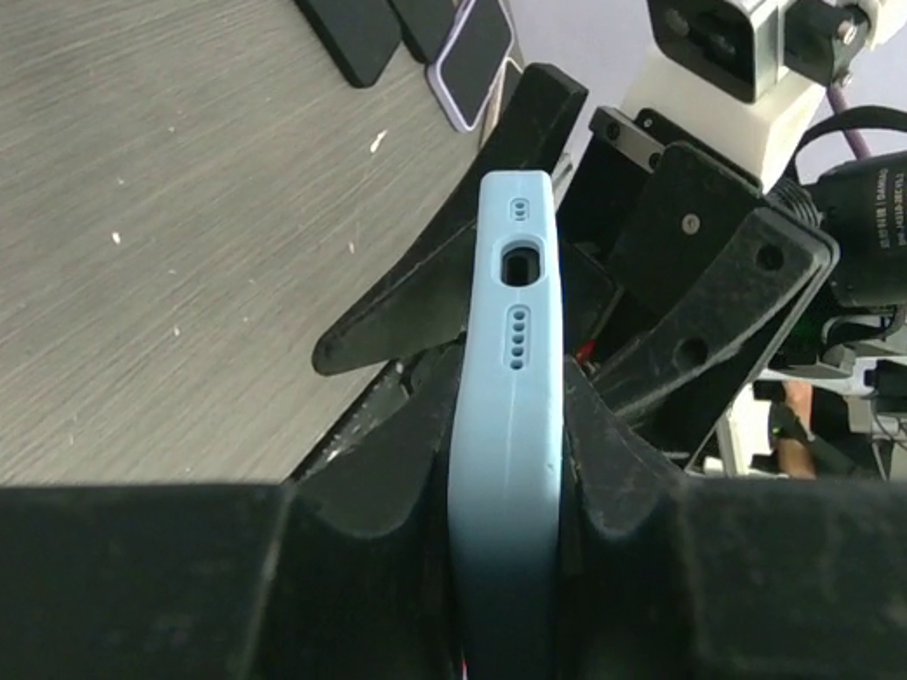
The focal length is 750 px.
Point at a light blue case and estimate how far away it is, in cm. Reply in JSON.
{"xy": [503, 489], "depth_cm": 8.0}
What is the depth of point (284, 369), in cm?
49.0
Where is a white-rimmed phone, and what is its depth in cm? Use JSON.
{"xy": [463, 72], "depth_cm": 67.8}
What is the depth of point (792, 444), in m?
1.638
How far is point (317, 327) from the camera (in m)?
0.517
